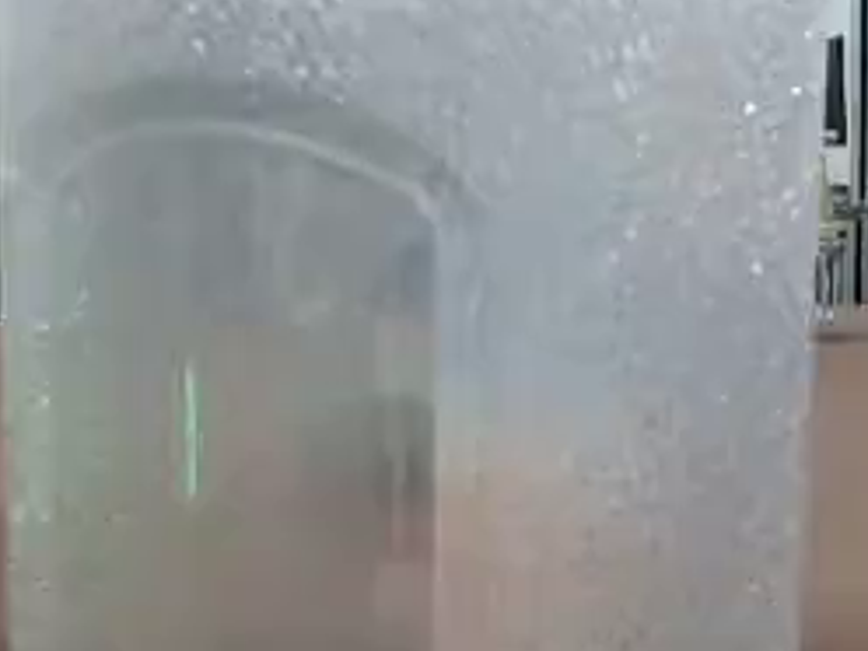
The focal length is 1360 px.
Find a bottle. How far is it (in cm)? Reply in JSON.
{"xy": [414, 54], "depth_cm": 11.3}
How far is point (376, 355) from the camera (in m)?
0.116
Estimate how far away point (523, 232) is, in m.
0.116
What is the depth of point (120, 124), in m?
0.113
